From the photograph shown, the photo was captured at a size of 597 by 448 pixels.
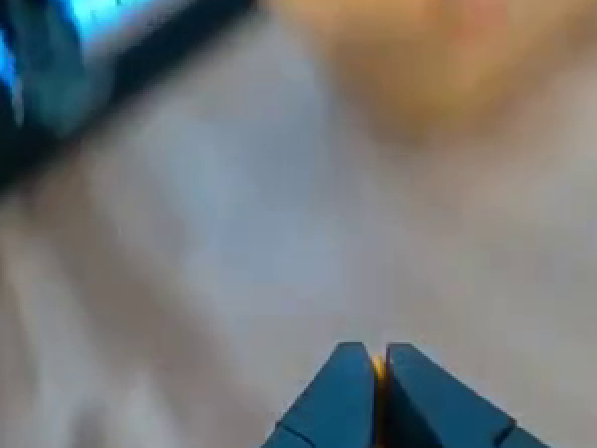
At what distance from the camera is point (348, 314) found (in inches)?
10.94

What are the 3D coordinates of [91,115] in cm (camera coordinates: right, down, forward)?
(-14.6, -7.6, 47.4)

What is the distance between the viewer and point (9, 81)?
1.436ft

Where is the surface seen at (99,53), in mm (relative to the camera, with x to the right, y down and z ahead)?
(-147, -126, 499)

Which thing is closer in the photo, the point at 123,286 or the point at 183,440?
the point at 183,440

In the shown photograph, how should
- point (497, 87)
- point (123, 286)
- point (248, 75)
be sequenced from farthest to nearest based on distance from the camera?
point (248, 75) → point (123, 286) → point (497, 87)

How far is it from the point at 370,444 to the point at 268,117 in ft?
1.126

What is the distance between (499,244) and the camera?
0.886ft

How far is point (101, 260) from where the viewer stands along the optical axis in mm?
374

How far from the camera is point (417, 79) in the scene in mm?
302

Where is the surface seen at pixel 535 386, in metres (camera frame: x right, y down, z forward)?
(0.083, 0.057, 0.223)

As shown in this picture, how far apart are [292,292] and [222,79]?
0.209 m

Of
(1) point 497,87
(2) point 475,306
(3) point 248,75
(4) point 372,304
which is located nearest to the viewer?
(2) point 475,306

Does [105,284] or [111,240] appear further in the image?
[111,240]

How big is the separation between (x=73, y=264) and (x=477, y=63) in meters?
0.248

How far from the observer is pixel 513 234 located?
0.270m

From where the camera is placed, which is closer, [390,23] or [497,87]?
[390,23]

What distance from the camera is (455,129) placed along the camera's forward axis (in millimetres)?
327

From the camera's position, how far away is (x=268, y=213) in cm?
34.2

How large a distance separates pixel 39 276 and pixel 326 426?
0.352m

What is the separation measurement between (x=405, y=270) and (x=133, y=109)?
0.900 feet

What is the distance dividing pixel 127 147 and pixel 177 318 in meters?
0.171

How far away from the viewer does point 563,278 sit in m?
0.247
